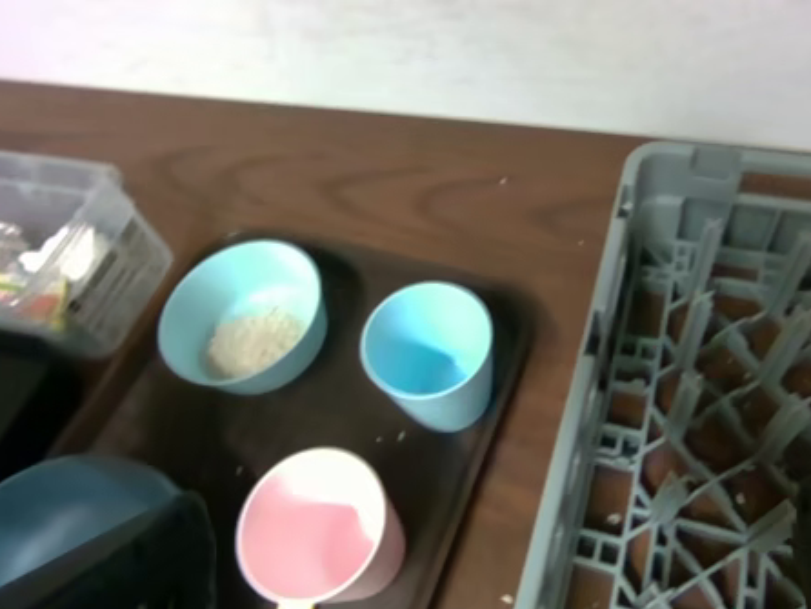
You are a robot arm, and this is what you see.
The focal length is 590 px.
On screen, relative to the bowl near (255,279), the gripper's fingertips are lower.
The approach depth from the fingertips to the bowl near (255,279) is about 36.2 centimeters.
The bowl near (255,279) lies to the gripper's left.
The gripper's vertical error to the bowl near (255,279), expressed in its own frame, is 8.9 centimeters down.
